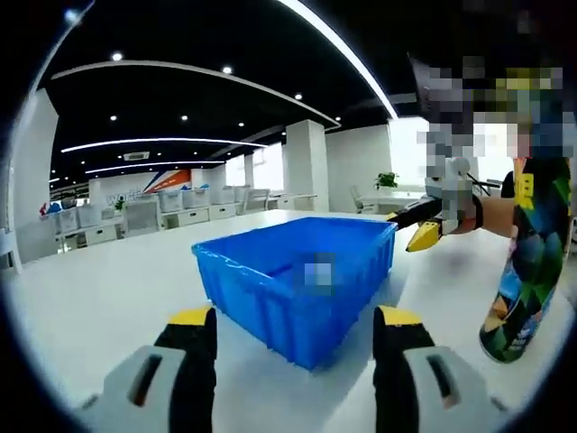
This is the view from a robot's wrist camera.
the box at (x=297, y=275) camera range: 26.9 cm
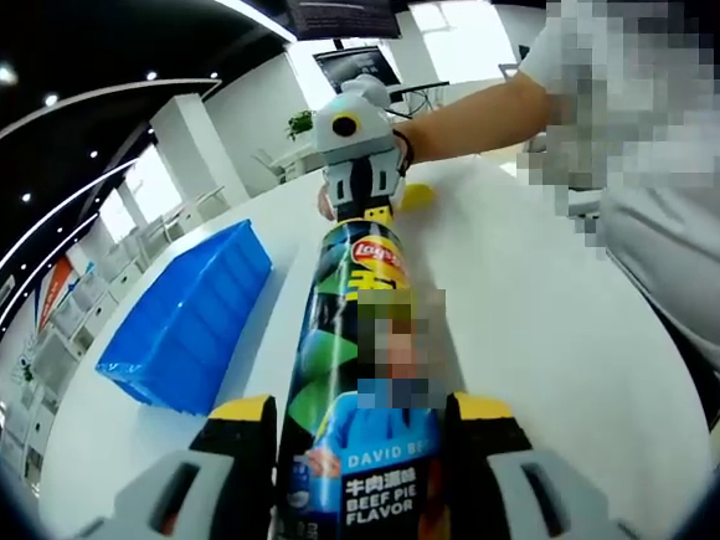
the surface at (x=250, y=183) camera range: 466.2 cm
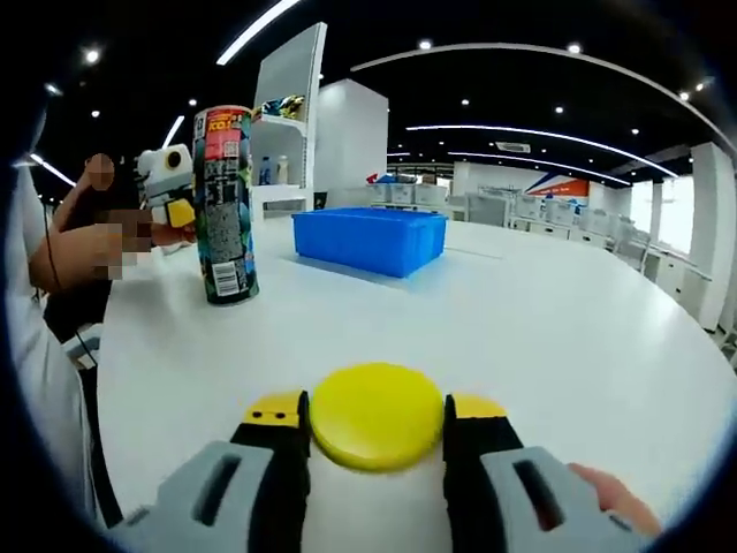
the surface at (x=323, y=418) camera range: 8.6 cm
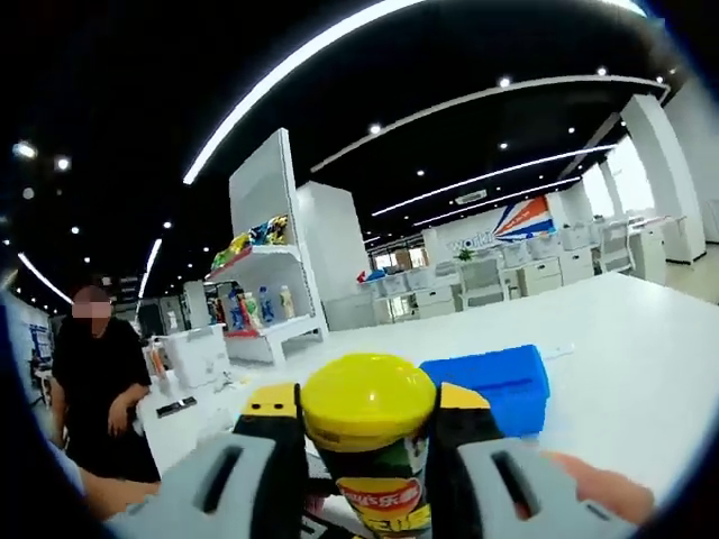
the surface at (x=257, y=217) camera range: 138.4 cm
